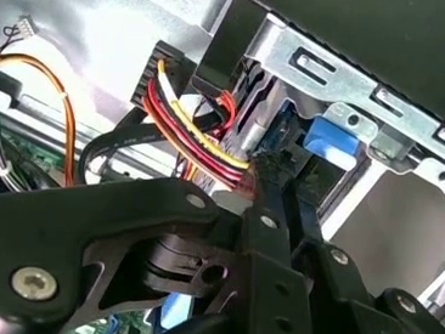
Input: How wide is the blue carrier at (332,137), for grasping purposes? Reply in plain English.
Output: The blue carrier at (332,137) measures 1.0 cm across.
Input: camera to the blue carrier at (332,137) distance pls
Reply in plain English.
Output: From the look of it, the blue carrier at (332,137) is 14.5 cm from the camera.
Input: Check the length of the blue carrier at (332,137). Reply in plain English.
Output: Lengthwise, the blue carrier at (332,137) comes in at around 1.6 cm.
